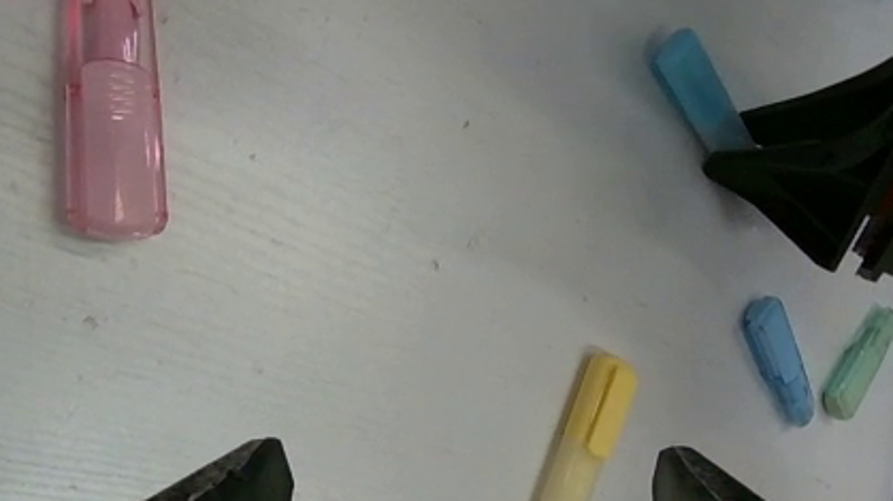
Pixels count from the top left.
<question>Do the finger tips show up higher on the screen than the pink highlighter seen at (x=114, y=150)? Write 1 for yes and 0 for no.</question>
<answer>0</answer>
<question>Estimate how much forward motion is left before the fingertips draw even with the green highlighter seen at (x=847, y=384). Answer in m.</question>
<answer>0.229 metres</answer>
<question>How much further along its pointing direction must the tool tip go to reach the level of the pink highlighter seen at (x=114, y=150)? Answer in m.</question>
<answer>0.112 metres</answer>
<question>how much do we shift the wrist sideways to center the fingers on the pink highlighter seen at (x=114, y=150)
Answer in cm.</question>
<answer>10.3 centimetres to the left</answer>
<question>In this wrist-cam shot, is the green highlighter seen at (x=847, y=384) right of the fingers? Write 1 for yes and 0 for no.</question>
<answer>1</answer>
